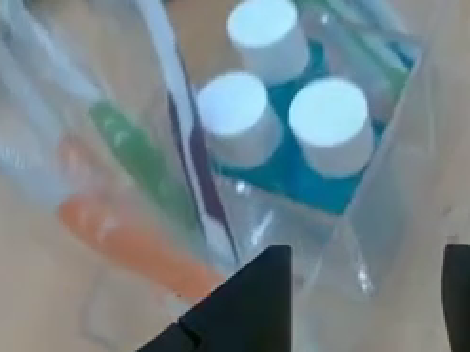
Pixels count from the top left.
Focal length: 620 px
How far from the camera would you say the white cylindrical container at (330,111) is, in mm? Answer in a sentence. The white cylindrical container at (330,111) has a depth from the camera of 171mm.
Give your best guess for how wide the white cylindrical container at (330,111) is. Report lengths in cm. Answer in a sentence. The white cylindrical container at (330,111) measures 2.1cm across.
